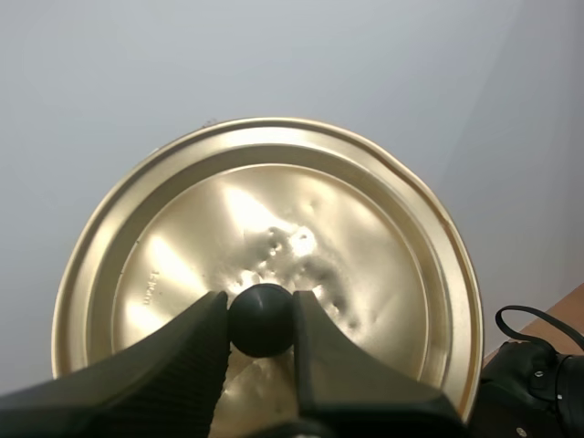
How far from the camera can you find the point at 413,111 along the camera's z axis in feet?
1.573

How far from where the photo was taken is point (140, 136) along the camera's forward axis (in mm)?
372

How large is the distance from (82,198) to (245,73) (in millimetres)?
219

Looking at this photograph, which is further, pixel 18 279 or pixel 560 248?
pixel 560 248

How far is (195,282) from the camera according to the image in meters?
0.151

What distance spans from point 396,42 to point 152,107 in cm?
30.6

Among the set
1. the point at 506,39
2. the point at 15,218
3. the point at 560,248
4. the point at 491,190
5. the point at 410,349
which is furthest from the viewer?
the point at 560,248

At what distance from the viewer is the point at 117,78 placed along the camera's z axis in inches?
13.83

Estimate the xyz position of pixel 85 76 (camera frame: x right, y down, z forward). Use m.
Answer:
(-0.208, -0.138, 0.342)

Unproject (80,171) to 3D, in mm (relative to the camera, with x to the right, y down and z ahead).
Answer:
(-223, -48, 361)

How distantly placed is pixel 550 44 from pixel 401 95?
26.9 centimetres

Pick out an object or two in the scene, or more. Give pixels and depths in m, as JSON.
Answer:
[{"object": "lid", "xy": [364, 237], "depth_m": 0.155}]

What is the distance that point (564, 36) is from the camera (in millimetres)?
533

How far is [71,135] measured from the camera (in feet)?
1.149

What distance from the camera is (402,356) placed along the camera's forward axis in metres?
0.145

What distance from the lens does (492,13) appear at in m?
0.483

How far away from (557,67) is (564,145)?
12.8cm

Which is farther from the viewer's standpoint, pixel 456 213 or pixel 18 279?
pixel 456 213
